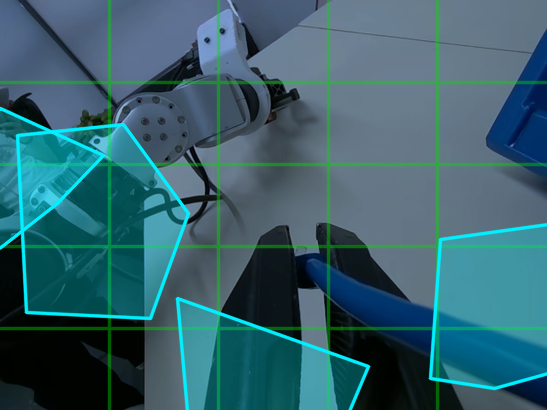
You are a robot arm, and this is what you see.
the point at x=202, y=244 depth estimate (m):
0.324
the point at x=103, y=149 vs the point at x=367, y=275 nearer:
point at x=367, y=275
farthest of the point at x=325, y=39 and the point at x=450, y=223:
point at x=325, y=39
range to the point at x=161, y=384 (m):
0.235
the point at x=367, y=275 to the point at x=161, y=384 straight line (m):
0.222
